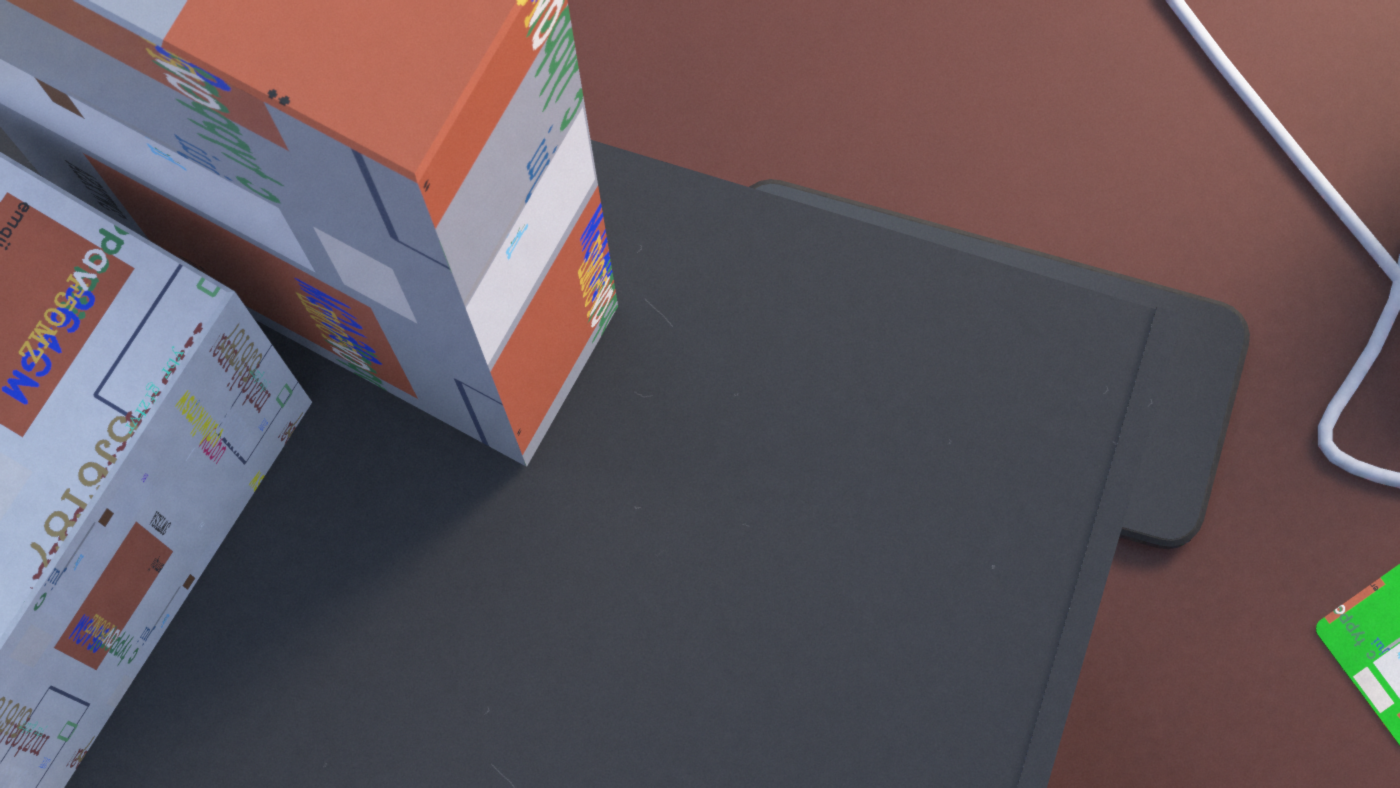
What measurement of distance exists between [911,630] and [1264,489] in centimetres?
35.5

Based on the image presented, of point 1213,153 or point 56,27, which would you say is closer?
point 56,27

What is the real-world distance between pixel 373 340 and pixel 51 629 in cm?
7.3

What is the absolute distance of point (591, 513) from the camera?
0.533m

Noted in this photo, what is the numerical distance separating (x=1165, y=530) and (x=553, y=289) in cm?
41.5

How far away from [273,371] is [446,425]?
0.046m

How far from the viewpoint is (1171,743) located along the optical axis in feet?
2.760

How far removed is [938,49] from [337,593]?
1.348 feet

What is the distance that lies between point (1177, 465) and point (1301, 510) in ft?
0.134

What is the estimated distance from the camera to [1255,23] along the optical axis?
88.8 centimetres

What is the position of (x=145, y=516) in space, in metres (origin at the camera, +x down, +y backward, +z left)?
(0.021, -0.476, 0.093)

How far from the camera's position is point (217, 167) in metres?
0.411

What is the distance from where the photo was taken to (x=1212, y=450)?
2.793 feet

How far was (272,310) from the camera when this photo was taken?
51.7 cm

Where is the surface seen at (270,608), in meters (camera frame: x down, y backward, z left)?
(0.040, -0.530, 0.080)

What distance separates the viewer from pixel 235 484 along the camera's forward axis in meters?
0.518

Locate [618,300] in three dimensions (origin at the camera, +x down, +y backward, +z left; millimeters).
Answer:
(-18, -541, 16)

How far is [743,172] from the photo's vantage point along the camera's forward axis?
88.0 centimetres

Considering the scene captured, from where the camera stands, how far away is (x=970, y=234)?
0.867 meters

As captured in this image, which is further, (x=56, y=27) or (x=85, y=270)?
(x=85, y=270)

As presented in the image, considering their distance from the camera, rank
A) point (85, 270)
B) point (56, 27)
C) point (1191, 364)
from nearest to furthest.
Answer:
point (56, 27) < point (85, 270) < point (1191, 364)

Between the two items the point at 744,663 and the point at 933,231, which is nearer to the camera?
the point at 744,663

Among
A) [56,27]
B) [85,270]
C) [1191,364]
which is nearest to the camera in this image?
[56,27]
